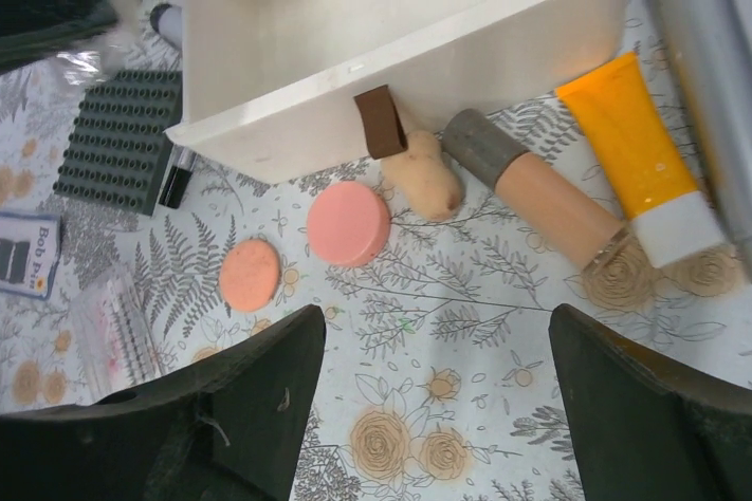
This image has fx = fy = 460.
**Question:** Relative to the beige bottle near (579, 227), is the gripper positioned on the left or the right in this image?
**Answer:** left

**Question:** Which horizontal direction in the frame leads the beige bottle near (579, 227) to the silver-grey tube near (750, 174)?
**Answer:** right

